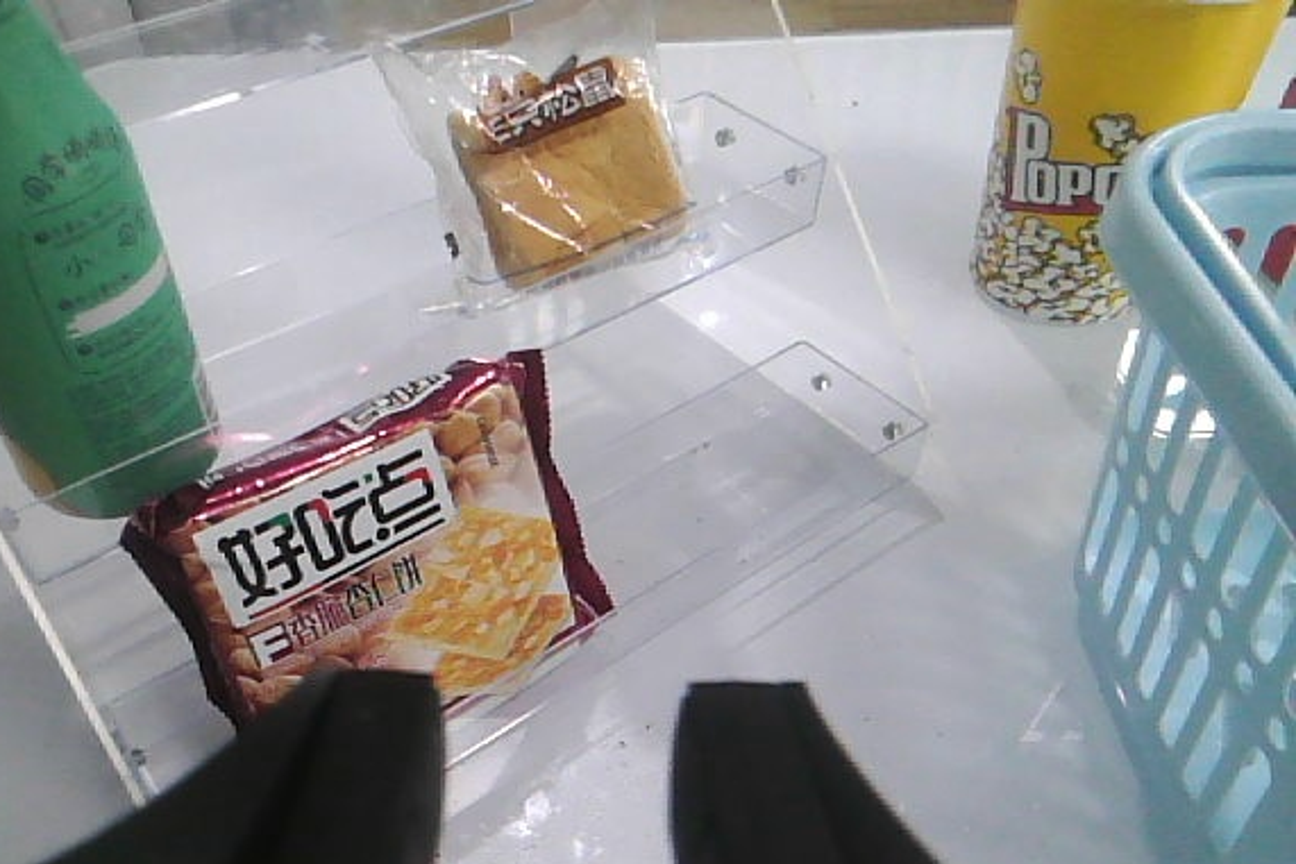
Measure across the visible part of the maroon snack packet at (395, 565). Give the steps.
Real span: about 13.8 cm
Opposite edges: (197, 659), (565, 486)
Span in the image = sqrt((565 - 197)^2 + (659 - 486)^2) = 407 px
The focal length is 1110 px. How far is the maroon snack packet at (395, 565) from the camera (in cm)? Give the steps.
Depth = focal length * real span / span in the image = 1110 * 13.8 / 407 = 37.6 cm
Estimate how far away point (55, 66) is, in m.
0.289
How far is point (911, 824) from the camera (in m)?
0.392
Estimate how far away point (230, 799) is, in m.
0.089
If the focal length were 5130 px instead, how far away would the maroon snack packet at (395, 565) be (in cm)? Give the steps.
Depth = focal length * real span / span in the image = 5130 * 13.8 / 407 = 173.9 cm
